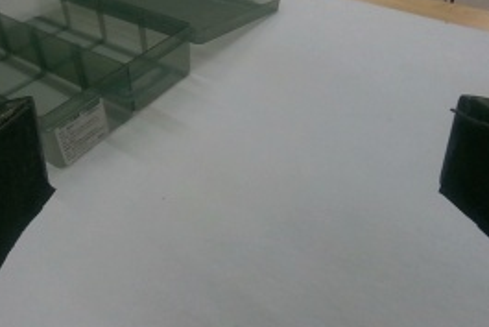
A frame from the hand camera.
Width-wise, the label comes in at 34 mm.
